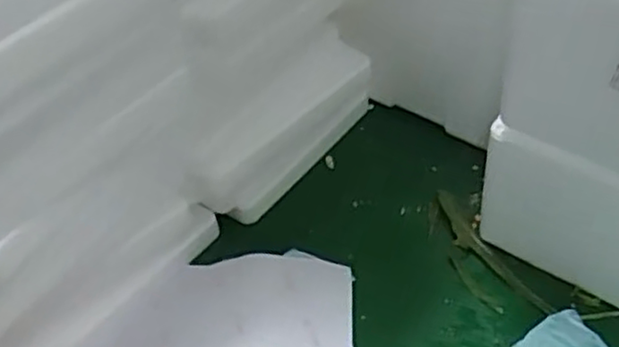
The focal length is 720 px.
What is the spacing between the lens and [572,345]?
2.232ft

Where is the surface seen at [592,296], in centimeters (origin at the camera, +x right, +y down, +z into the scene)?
(30.3, 13.2, 73.3)

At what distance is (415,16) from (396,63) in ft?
0.398

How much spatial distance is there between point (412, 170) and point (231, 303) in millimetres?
298

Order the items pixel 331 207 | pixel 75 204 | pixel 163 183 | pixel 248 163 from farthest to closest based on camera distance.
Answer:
pixel 331 207 → pixel 248 163 → pixel 163 183 → pixel 75 204

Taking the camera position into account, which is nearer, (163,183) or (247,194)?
(163,183)

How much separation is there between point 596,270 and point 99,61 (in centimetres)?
51.3

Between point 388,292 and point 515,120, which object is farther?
point 388,292

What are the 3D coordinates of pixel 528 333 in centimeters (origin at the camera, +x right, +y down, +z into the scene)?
(22.2, 16.2, 70.0)

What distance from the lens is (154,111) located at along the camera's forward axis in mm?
650

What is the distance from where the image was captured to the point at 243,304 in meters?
0.751

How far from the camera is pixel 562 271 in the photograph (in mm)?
748

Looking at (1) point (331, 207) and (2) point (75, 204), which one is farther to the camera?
(1) point (331, 207)

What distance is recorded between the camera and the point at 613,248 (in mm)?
681

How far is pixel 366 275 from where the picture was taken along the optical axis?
0.797 meters

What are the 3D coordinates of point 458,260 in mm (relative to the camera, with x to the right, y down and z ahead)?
(167, 98, 788)

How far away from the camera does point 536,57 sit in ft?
1.987

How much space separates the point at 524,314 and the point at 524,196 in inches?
4.99

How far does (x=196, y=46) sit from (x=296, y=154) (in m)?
0.230

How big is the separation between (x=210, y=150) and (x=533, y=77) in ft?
1.074

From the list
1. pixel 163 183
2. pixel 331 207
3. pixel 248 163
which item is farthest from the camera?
pixel 331 207

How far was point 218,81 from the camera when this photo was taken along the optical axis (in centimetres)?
68.8

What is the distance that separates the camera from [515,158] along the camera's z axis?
698 mm
